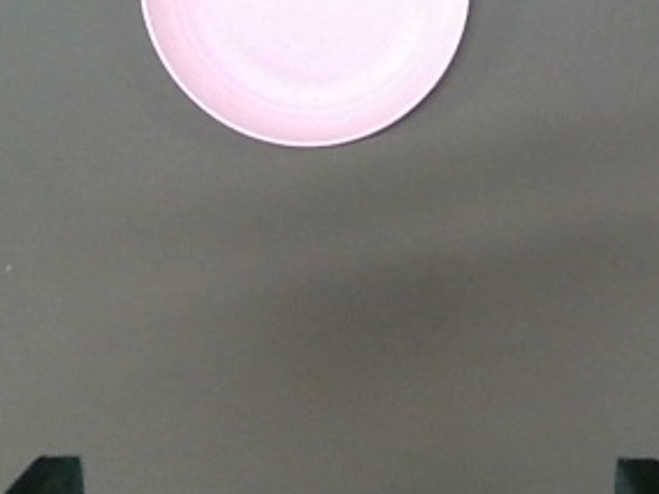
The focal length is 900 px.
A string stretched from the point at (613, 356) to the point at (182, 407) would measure 29.5 cm.
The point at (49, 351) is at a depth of 64.0 cm.
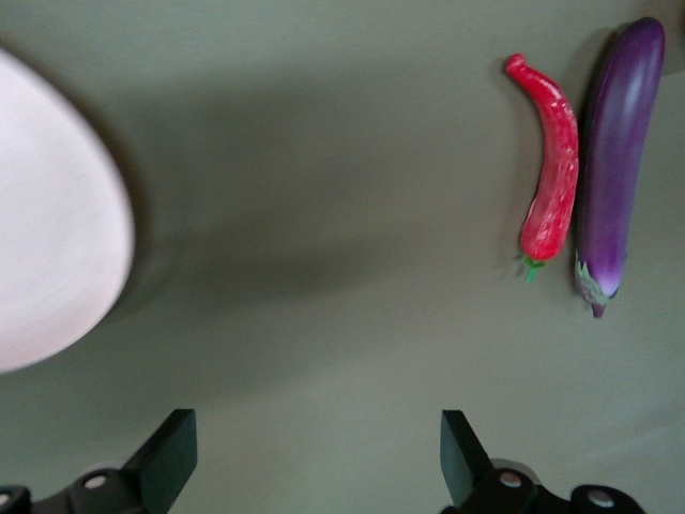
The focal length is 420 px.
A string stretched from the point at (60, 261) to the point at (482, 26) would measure 30.4 cm.
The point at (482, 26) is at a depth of 26.4 cm.
